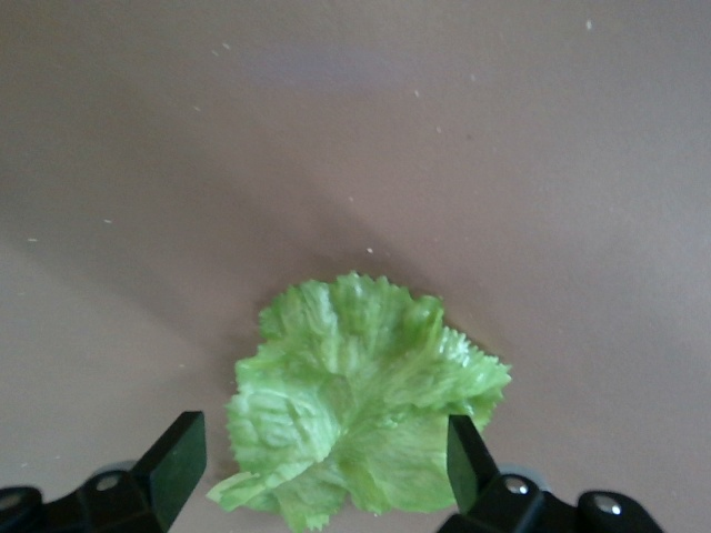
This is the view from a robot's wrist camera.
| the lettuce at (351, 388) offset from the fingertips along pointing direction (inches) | 1.1 |
